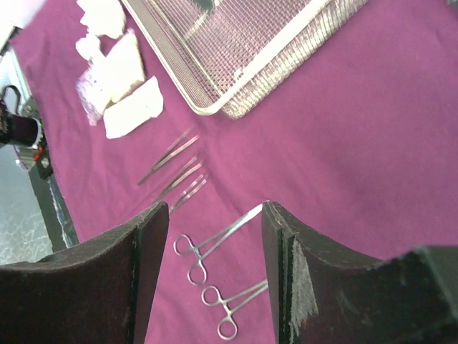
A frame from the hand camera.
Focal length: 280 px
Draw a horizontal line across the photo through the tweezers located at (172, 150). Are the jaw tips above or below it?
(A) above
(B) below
B
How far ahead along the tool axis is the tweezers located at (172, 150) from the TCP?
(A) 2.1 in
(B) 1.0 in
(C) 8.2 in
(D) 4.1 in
C
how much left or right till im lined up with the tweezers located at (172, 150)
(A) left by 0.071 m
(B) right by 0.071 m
A
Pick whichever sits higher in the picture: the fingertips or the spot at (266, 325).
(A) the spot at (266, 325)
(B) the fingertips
B
